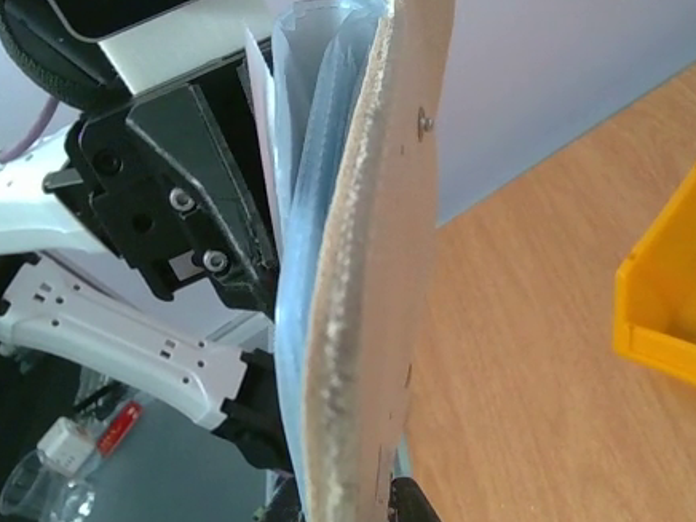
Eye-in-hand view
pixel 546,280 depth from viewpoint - 23.4in.
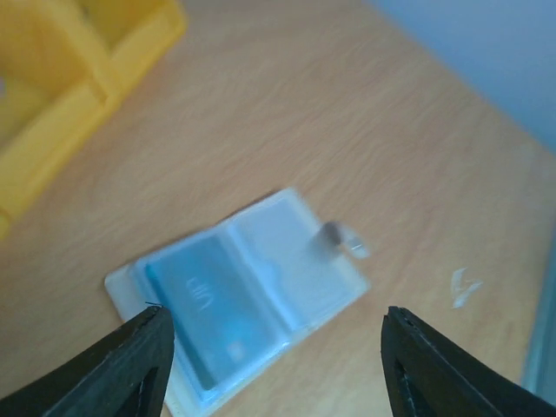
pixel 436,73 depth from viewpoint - 20.9in.
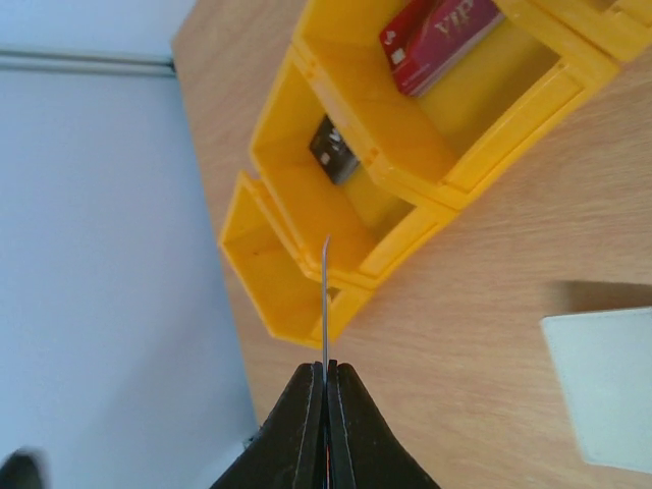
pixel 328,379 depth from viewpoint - 3.3in.
